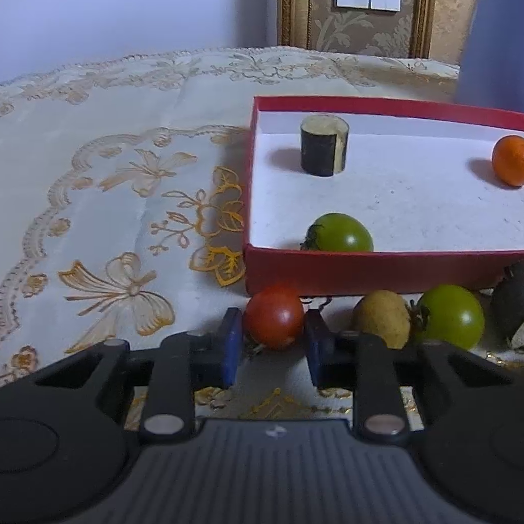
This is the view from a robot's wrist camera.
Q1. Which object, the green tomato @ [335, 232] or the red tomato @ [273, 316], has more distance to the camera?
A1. green tomato

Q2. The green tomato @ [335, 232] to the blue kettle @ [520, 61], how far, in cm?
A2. 33.0

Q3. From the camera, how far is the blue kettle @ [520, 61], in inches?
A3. 12.6

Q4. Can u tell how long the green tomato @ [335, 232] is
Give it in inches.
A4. 1.2

